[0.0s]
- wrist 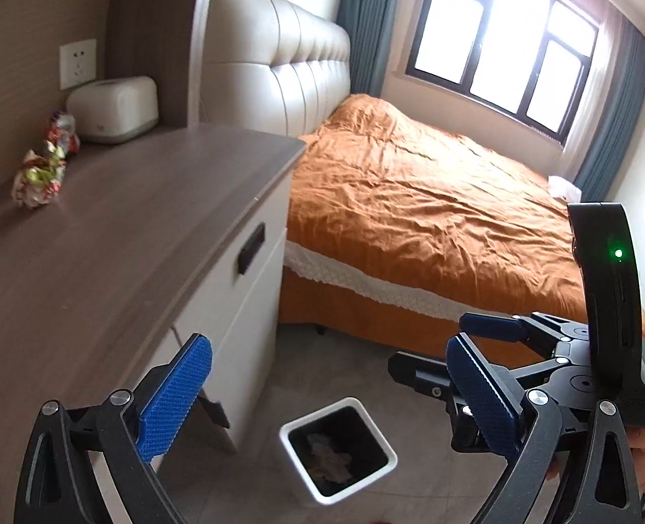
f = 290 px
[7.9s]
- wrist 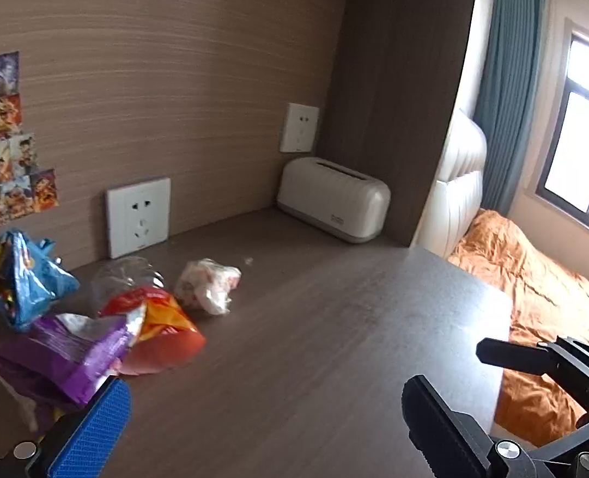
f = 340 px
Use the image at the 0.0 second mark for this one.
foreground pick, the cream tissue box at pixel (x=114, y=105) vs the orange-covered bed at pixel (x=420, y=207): The cream tissue box
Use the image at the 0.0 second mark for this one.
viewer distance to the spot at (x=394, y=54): 71 in
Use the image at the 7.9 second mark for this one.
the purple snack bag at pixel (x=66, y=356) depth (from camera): 6 in
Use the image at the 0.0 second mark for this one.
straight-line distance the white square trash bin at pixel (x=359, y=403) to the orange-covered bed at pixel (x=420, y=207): 24 in
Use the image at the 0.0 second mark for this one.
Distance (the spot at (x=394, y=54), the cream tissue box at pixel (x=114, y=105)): 88 in
